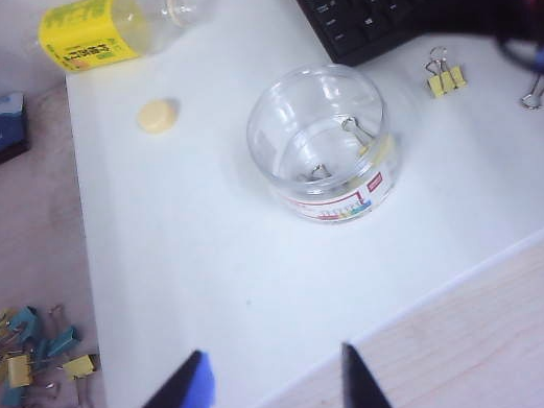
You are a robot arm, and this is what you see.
i need the depth for the box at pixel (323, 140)
No need to be exact.
Answer: 39 centimetres
